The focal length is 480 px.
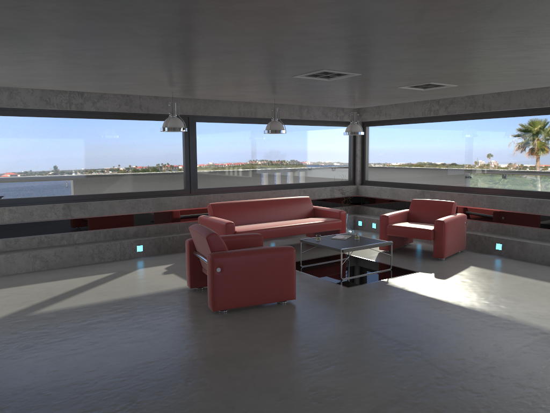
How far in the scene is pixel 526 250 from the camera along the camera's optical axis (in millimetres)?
7683

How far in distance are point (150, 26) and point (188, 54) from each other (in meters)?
0.95

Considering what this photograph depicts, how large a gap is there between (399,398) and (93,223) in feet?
20.0

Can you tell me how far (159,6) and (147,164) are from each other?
594cm

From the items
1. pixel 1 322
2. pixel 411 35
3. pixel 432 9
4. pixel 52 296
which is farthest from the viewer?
pixel 52 296

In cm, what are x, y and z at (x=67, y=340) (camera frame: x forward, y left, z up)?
(456, 198, -128)

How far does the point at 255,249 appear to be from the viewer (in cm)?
541

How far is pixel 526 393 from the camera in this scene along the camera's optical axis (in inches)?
137

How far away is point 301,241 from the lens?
7332 millimetres

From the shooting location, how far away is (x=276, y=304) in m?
5.59

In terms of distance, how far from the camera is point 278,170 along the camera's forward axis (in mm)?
10173

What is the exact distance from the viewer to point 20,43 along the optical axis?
12.4 feet

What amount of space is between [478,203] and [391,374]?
5.85 meters

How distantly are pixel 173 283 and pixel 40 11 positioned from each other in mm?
4230

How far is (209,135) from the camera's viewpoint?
9196 millimetres

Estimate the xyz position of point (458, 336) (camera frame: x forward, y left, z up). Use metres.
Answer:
(4.56, -1.76, -1.25)

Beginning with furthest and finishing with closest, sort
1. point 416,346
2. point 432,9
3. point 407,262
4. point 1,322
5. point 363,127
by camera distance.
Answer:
point 363,127 > point 407,262 > point 1,322 > point 416,346 > point 432,9

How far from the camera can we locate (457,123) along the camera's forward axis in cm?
921

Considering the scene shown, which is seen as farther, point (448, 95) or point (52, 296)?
point (448, 95)

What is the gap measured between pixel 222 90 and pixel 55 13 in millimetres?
3861

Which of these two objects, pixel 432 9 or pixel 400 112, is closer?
pixel 432 9

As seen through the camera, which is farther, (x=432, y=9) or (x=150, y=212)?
(x=150, y=212)

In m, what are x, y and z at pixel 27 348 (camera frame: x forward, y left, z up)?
(4.36, 2.27, -1.30)
